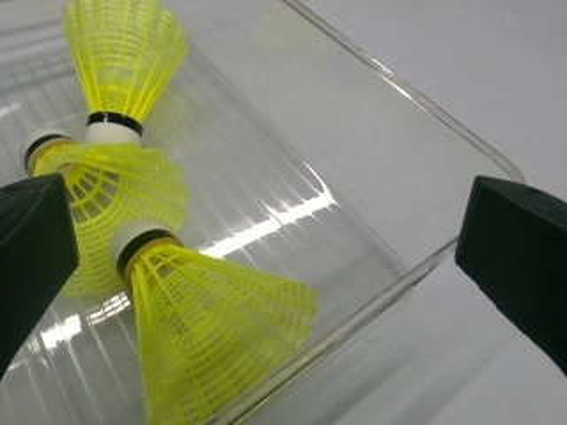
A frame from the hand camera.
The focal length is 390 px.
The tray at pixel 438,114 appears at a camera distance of 263 millimetres.
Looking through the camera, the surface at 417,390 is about 161 millimetres away.
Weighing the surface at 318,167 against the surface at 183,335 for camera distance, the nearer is the surface at 183,335.
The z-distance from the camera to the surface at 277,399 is 149 millimetres.
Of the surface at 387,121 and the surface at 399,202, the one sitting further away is the surface at 387,121.
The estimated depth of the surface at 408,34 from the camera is 314 millimetres.
